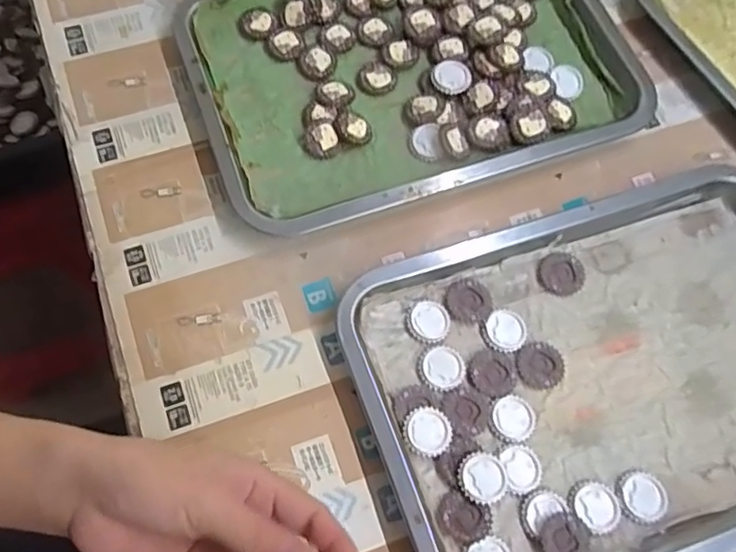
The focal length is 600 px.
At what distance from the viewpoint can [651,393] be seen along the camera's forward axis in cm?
38.8

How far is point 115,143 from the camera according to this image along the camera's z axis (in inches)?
15.95

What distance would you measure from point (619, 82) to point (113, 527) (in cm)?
43.9

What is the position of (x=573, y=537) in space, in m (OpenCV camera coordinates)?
(0.112, 0.145, 0.344)

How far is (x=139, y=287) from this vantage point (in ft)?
1.213

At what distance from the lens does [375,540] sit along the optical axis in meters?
0.335

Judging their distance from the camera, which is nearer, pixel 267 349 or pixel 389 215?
pixel 267 349

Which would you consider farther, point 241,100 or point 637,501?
point 241,100

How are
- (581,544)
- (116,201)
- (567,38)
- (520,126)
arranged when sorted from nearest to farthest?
1. (581,544)
2. (116,201)
3. (520,126)
4. (567,38)

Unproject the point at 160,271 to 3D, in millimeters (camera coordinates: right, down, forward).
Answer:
(-135, -3, 375)

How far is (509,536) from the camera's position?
34.2cm

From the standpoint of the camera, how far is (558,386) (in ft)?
1.250

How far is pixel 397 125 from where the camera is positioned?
1.433 feet

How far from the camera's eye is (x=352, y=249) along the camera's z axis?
1.315ft

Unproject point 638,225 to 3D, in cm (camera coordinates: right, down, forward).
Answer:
(18.1, -3.4, 43.0)

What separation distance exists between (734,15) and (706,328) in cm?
27.1

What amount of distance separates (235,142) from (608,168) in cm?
26.4

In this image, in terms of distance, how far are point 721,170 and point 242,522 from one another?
386mm

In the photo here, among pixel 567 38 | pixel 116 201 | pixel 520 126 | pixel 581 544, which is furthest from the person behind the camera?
pixel 567 38

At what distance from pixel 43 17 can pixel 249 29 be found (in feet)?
0.520

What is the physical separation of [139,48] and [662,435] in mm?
442

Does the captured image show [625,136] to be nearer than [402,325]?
No

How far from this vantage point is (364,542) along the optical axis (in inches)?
13.18
